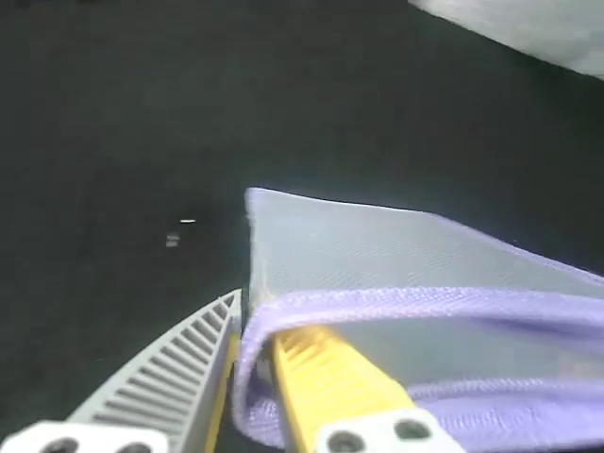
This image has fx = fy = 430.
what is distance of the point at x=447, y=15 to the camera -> Depth: 13.0 in.
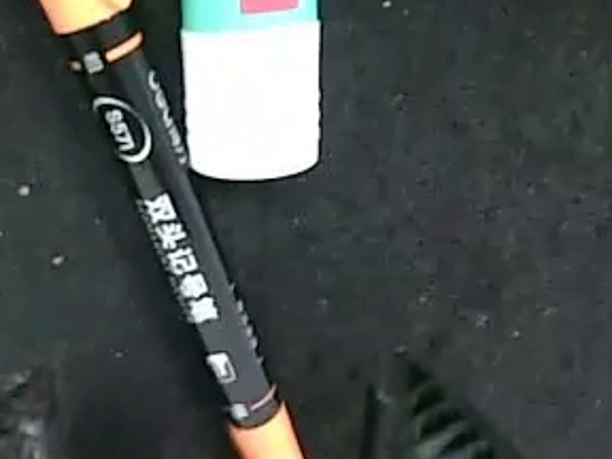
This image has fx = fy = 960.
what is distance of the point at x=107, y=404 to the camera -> Depth: 6.5 in.
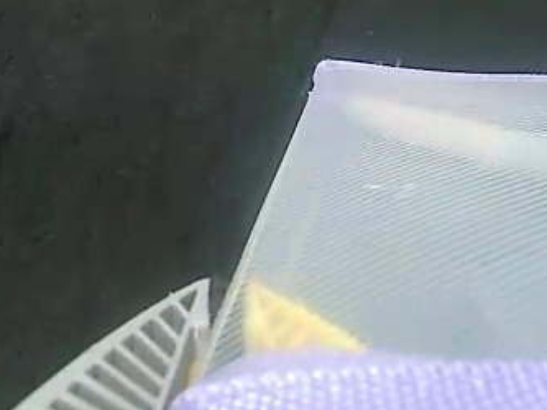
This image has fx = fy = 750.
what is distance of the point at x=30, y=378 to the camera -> Depth: 9.8 in.
